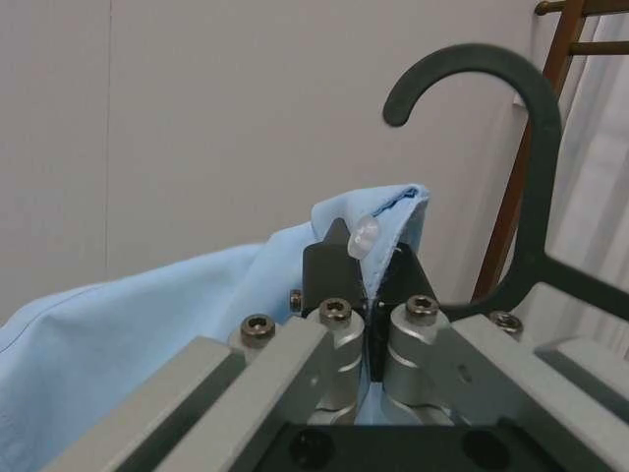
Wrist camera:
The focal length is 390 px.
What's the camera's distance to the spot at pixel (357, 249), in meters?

It's about 0.156 m away.

